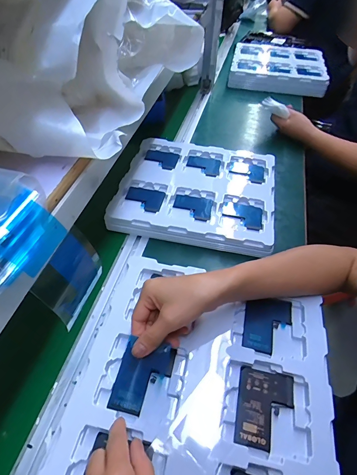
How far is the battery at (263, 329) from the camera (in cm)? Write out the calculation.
Opposite edges: (267, 299), (267, 354)
Actual size ~ 7.4 cm
Size in pixels = 354 - 299 = 55 px
Focal length ~ 290 px
Depth = focal length * actual size / size in pixels = 290 * 7.4 / 55 = 39.0 cm
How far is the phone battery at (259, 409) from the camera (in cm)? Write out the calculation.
Opposite edges: (263, 371), (263, 451)
Actual size ~ 8.8 cm
Size in pixels = 451 - 371 = 80 px
Depth = focal length * actual size / size in pixels = 290 * 8.8 / 80 = 31.9 cm
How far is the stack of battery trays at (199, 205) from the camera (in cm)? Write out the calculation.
Opposite edges: (106, 208), (274, 236)
Actual size ~ 37.1 cm
Size in pixels = sqrt((274 - 106)**2 + (236 - 208)**2) = 170 px
Depth = focal length * actual size / size in pixels = 290 * 37.1 / 170 = 63.3 cm
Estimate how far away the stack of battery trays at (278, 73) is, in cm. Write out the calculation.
Opposite edges: (231, 64), (328, 75)
Actual size ~ 35.2 cm
Size in pixels = sqrt((328 - 231)**2 + (75 - 64)**2) = 98 px
Depth = focal length * actual size / size in pixels = 290 * 35.2 / 98 = 104.2 cm
